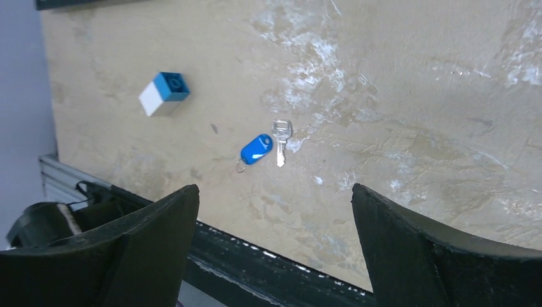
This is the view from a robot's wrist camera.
<question>Find the plain silver key. Give the pixel, then the depth in m. Write "N/A" for anything that's not in the picture.</question>
<answer>(281, 132), 0.322 metres</answer>
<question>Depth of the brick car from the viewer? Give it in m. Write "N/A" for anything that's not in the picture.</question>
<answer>N/A</answer>
<question>Point to a blue-headed key, then give the depth in m. Write "N/A" for anything that's not in the picture.</question>
<answer>(256, 148), 0.337 metres</answer>
<question>What's the depth to the surface at (408, 151)? Give it in m.</question>
<answer>Around 0.258 metres.</answer>
